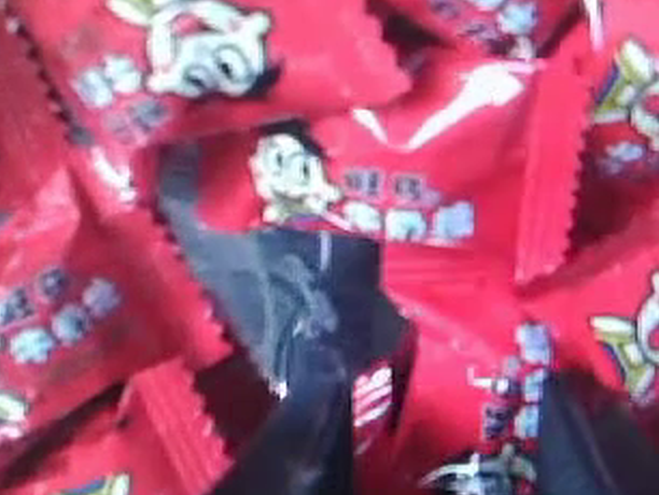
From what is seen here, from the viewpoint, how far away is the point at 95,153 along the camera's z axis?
12.6 centimetres

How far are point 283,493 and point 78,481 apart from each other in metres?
0.05

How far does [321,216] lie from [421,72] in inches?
0.79

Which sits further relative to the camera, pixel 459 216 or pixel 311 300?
pixel 311 300

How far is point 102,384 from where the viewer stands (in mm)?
127

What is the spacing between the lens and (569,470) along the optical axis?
9.9 cm

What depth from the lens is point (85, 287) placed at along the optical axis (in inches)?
4.98

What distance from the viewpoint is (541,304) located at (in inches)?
4.42

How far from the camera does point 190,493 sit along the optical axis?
0.13m

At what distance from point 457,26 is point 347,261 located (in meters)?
0.04

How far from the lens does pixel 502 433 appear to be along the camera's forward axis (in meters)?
0.12

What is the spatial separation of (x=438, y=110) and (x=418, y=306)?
24 mm

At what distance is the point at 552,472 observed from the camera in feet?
0.35

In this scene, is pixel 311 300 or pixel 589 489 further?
pixel 311 300

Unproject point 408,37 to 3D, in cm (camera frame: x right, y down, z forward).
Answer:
(0.8, -2.1, 10.3)

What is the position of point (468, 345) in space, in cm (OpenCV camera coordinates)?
(1.5, 1.1, 11.4)

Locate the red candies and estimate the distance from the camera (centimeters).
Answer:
[209, 44], 10.0 centimeters

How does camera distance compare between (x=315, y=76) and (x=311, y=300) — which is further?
(x=311, y=300)
